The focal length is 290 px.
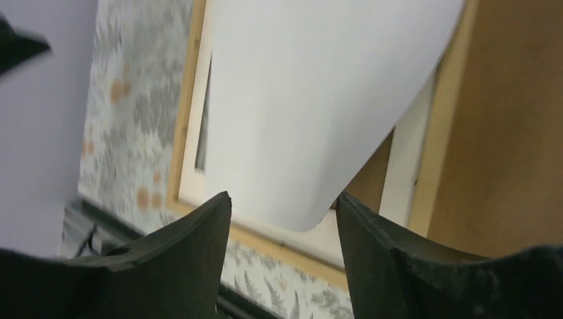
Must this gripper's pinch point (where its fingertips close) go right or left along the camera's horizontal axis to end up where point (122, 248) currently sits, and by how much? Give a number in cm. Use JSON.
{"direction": "left", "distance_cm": 4.4}

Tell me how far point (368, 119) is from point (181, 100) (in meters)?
0.274

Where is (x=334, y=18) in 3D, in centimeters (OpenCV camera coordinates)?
(4.8, -14.0, 27.6)

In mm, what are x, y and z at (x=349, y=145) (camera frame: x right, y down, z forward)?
(60, -16, 265)

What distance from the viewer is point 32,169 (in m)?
0.602

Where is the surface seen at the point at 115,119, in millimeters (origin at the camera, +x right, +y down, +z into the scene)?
(-318, -81, 539)

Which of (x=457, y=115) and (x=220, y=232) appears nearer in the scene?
(x=220, y=232)

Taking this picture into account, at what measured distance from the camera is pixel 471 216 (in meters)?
0.220

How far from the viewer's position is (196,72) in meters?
0.406

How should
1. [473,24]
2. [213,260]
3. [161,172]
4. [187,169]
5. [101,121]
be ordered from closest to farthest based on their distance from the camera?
[213,260] → [473,24] → [187,169] → [161,172] → [101,121]

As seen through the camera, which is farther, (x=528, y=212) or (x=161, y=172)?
(x=161, y=172)

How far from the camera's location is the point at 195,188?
1.312ft

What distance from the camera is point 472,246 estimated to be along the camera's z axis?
219 mm

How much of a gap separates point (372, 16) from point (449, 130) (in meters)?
0.124

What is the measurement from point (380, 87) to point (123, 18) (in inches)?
20.22

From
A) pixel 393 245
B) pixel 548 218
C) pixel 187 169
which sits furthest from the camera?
pixel 187 169

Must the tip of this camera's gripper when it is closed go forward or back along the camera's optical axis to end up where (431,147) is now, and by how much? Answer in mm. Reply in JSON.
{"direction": "forward", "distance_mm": 86}

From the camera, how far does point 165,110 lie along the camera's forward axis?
0.449m

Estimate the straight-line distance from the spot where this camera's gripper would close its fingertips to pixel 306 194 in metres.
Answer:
0.143

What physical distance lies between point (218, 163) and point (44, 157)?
49.7 centimetres

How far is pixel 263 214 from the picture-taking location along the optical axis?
32.5cm

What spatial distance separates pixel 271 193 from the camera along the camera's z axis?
318 millimetres

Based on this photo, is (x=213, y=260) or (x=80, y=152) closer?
(x=213, y=260)

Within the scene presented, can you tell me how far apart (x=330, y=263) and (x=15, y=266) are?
275 millimetres

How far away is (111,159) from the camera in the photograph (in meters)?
0.545

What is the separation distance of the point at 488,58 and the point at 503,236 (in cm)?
13.3

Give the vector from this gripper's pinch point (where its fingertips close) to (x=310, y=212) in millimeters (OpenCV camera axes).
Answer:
(27, 32, 139)
